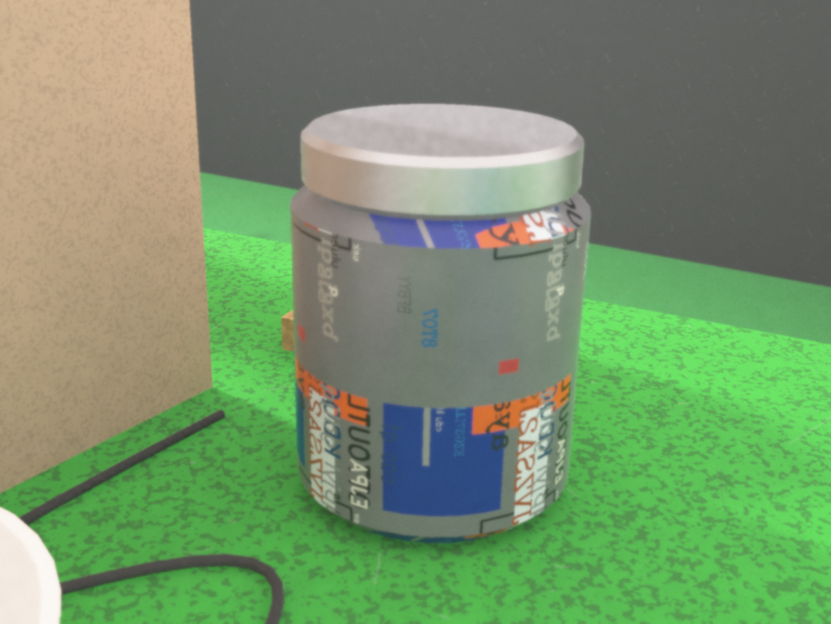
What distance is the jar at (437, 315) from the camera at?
~23.6cm
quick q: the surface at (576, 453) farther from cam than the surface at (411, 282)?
Yes
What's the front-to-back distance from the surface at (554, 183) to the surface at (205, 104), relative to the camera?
~395.5cm
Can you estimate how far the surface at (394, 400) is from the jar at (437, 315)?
~2.5cm
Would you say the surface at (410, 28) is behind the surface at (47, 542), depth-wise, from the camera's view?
Yes
